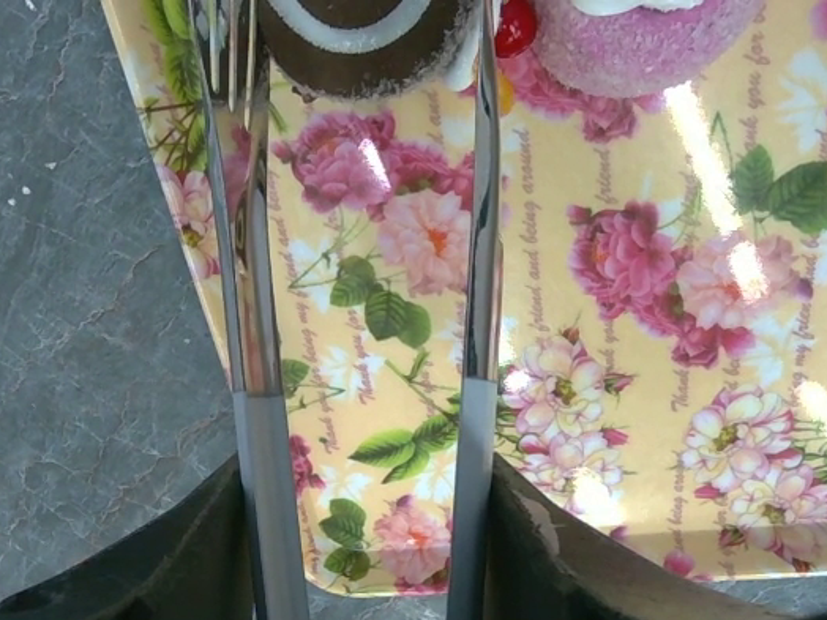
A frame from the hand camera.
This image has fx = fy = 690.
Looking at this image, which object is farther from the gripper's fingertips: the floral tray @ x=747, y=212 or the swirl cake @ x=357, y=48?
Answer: floral tray
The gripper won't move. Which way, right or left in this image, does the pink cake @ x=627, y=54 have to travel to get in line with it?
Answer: left
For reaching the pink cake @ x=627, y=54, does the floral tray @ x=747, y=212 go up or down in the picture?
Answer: up
